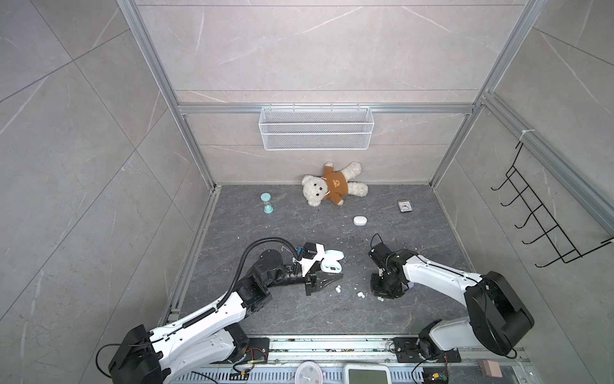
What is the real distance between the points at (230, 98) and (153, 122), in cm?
28.3
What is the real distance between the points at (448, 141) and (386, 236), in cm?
53.1
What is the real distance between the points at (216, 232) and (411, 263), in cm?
81.5
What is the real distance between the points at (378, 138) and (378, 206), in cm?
32.3
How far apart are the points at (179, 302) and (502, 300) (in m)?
0.989
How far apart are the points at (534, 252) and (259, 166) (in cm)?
111.6
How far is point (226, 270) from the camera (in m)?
0.932
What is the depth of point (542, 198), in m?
0.695
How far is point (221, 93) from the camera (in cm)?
90.2
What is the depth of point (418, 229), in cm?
105.8
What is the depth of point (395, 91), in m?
0.900
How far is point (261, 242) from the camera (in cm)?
48.1
